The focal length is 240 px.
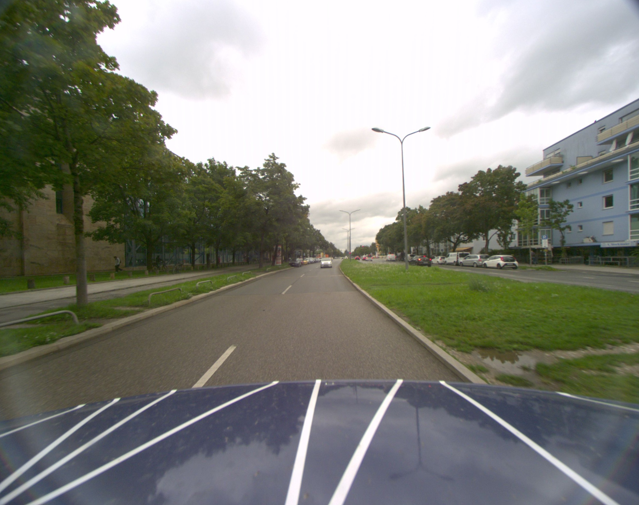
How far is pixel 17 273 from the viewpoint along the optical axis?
68.3 ft

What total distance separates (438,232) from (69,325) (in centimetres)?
4234

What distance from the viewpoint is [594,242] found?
2592cm

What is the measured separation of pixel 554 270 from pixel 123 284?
3390 centimetres

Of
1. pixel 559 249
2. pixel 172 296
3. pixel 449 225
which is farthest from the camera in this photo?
pixel 449 225

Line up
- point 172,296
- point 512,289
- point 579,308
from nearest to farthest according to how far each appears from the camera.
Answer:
point 579,308 < point 512,289 < point 172,296

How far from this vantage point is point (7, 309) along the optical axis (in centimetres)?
753

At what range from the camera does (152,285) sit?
45.8ft

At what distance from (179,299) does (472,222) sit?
41253mm

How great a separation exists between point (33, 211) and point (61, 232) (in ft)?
9.00

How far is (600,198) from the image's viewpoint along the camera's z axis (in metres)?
26.4

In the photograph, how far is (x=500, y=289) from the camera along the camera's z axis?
876cm

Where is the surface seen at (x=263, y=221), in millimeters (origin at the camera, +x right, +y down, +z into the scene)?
(-5993, -3223, 25827)

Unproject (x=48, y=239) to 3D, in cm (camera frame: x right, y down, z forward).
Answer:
(-2572, -117, 2290)

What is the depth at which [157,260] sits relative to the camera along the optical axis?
26.7 metres

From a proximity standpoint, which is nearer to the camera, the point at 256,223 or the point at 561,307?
the point at 561,307

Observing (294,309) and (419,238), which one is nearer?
(294,309)

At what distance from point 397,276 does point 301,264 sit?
30.3 meters

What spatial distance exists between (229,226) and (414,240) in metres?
48.7

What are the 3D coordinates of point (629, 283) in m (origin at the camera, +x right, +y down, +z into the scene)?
(15.99, 1.60, 12.43)

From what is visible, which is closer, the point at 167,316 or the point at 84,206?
the point at 167,316

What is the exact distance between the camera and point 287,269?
3268 cm

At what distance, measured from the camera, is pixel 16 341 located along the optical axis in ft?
14.5
